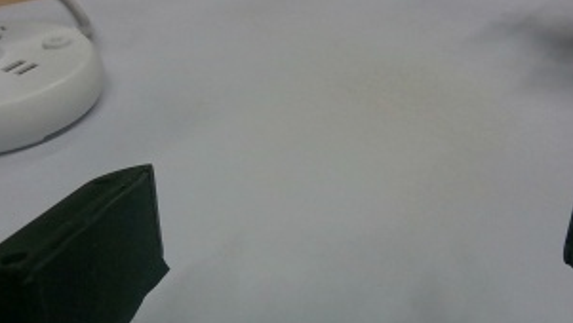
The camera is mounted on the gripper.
<question>distance camera the spot at <484, 200>
(in m)</question>
<answer>0.211m</answer>
<question>Estimate, in the real 3D scene, the distance from the spot at <275, 213> to the spot at <484, 200>. (in m)</question>
<answer>0.111m</answer>
<question>How far does the camera sit from the spot at <250, 35>, in m?</question>
<answer>0.361m</answer>
<question>So how far away from us is the spot at <231, 29> in this picture, in m?</question>
<answer>0.368m</answer>
<question>What's the length of the vector from the spot at <318, 293> to the spot at <250, 35>, in m?</question>
<answer>0.256m</answer>
<question>Which one is deeper in the image, the spot at <275, 213> or the spot at <318, 27>?</question>
<answer>The spot at <318, 27></answer>
<question>I'm trying to figure out if the spot at <318, 293> or the spot at <227, 116> is closer to the camera. Which?</question>
<answer>The spot at <318, 293></answer>
